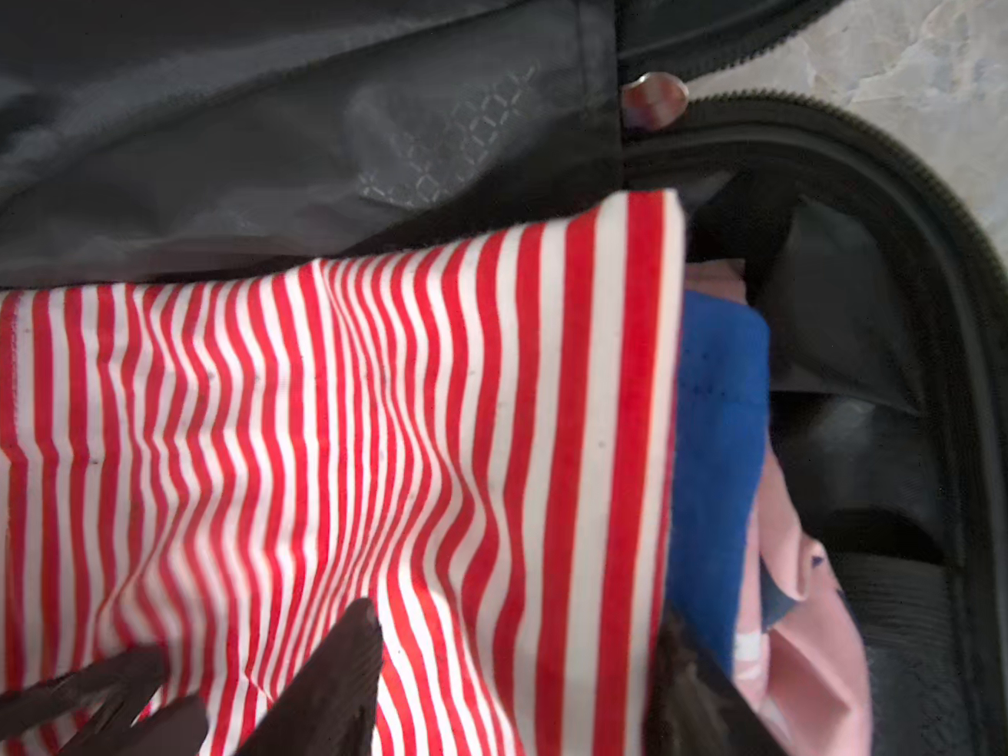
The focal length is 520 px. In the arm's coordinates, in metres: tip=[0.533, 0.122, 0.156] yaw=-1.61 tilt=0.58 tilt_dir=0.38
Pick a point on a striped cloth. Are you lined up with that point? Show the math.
Striped cloth: pixel (189, 462)
Spot straight below the gripper: (493, 624)
Error right in the image ≈ -0.115 m
Error up in the image ≈ 0.015 m
Image right, in the arm's axes = (cos(yaw), sin(yaw)) = (cos(-1.61), sin(-1.61)) = (-0.039, -0.999)
Image up, in the arm's axes = (-sin(yaw), cos(yaw)) = (0.999, -0.039)
Move = error right * image right + error up * image up = -0.115 * (-0.039, -0.999) + 0.015 * (0.999, -0.039) = (0.019, 0.114) m
Target = tip + move = (0.533, 0.122) + (0.019, 0.114) = (0.552, 0.236) m
Distance to move = sqrt(0.019^2 + 0.114^2) = 0.116 m
Lined up (within 0.02 m)? 0.116 >= 0.02, so no
